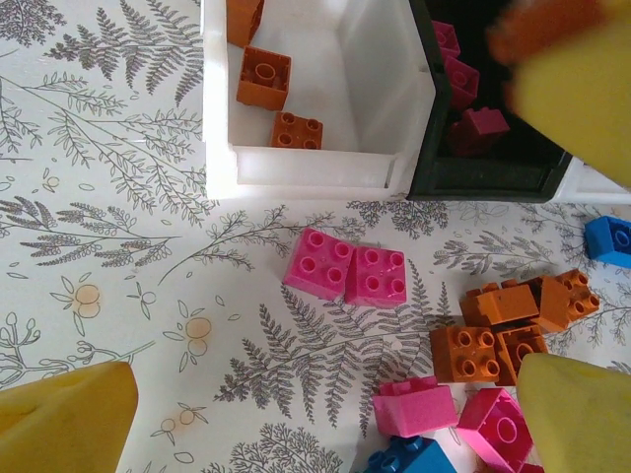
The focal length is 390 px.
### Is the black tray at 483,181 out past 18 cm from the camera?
yes

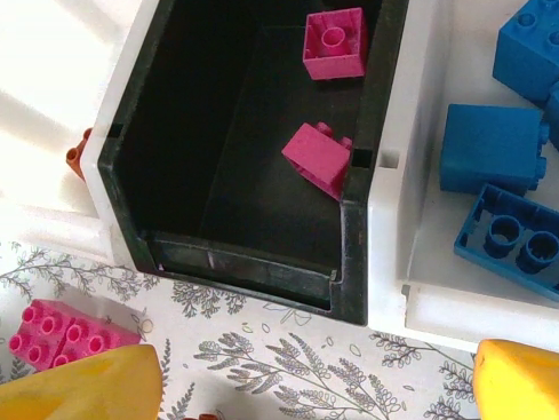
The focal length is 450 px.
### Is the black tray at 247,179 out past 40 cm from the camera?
no

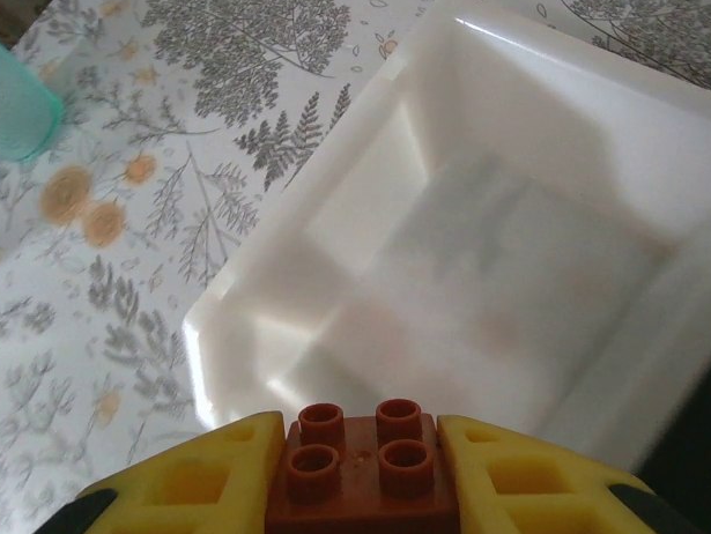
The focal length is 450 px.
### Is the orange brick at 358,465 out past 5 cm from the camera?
yes

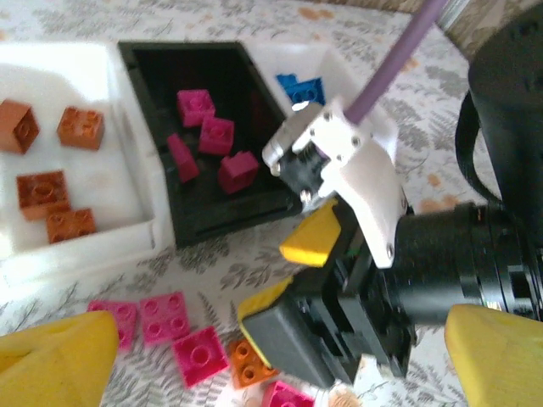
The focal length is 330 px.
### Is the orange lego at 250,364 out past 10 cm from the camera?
yes

